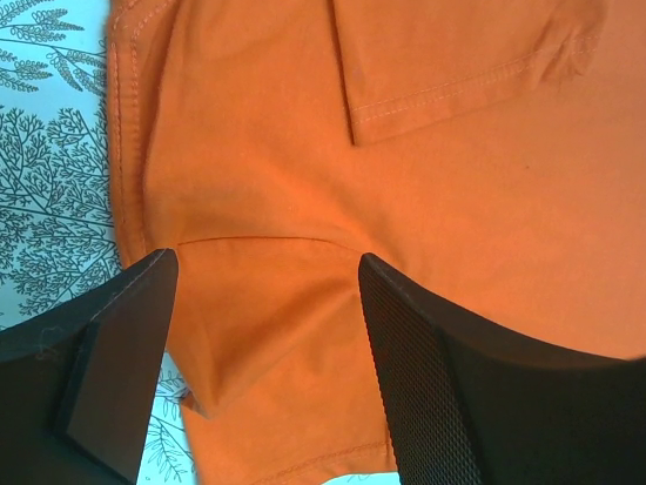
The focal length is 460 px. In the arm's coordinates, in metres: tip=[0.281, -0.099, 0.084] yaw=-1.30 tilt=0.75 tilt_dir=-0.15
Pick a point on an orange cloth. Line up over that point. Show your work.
Orange cloth: at (278, 53)
Spot straight below the gripper: (214, 219)
Gap right in the picture ≈ 0.031 m
Gap up in the picture ≈ 0.073 m
Picture right, in the arm's axes = (cos(yaw), sin(yaw)) = (cos(-1.30), sin(-1.30)) = (0.267, -0.964)
Picture up, in the arm's axes = (-sin(yaw), cos(yaw)) = (0.964, 0.267)
Move = gap right * picture right + gap up * picture up = 0.031 * (0.267, -0.964) + 0.073 * (0.964, 0.267) = (0.079, -0.010) m
New position = tip + move = (0.281, -0.099) + (0.079, -0.010) = (0.360, -0.109) m
Length of the move = sqrt(0.079^2 + (-0.010)^2) = 0.080 m
Lined up to begin with (within 0.02 m)? 0.080 >= 0.02, so no
